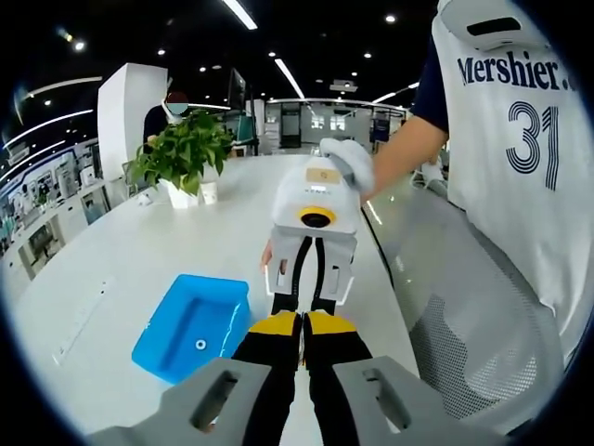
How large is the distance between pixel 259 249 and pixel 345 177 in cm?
31.2

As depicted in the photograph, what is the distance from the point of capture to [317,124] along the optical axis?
5.204 m

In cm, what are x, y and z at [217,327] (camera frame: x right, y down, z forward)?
(-11.8, 15.0, 23.6)

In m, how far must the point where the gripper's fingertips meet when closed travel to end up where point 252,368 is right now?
0.068

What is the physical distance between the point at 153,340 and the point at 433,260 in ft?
1.432

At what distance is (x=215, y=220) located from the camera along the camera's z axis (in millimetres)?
543

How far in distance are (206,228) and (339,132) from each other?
5646mm

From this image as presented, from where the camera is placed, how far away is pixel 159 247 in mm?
410

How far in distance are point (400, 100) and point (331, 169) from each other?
6.457 metres

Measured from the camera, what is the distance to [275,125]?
530.3 centimetres

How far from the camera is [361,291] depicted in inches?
12.04

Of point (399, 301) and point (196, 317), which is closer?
point (196, 317)

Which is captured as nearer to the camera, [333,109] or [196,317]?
[196,317]

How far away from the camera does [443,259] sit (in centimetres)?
25.1

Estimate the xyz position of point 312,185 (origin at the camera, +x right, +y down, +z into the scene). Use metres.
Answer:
(0.009, -0.027, 0.138)

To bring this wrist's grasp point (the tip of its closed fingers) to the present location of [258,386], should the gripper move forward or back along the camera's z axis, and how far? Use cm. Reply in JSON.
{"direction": "back", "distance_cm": 7.2}

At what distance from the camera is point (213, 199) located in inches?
26.13

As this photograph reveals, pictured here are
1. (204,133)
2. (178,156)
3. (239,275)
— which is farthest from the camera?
(204,133)

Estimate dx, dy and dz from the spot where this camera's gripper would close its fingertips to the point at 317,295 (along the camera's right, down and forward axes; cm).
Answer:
(1.3, 0.7, 5.6)

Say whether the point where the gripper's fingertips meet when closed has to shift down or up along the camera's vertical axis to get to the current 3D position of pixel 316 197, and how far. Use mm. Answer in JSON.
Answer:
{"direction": "up", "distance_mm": 77}

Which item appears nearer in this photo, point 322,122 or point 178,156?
point 178,156

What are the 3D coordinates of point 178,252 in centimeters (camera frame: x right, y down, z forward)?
(-28.7, 6.8, 39.7)

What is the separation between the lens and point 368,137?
526.8 centimetres

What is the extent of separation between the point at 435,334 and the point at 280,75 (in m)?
5.405

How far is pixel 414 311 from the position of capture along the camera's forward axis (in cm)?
25.9

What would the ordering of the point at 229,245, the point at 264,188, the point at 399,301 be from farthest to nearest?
the point at 264,188 → the point at 229,245 → the point at 399,301

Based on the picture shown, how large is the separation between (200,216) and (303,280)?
0.416m
